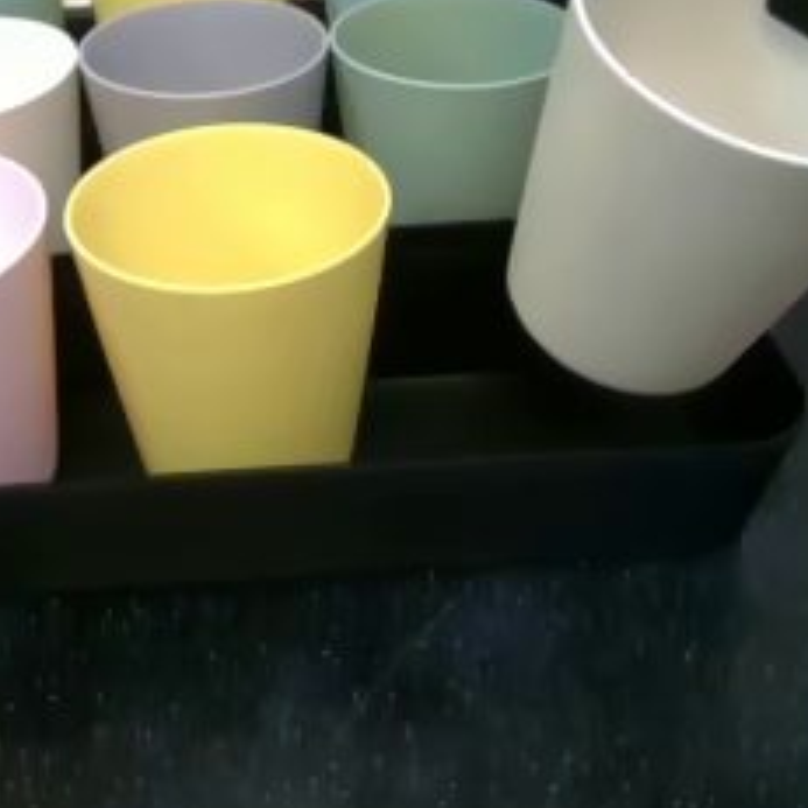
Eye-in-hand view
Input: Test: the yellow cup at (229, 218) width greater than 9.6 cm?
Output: no
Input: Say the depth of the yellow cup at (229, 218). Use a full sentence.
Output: The scene depth at the yellow cup at (229, 218) is 29.4 cm.
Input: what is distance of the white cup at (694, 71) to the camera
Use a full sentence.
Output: The estimated depth of the white cup at (694, 71) from the camera is 25.2 cm.
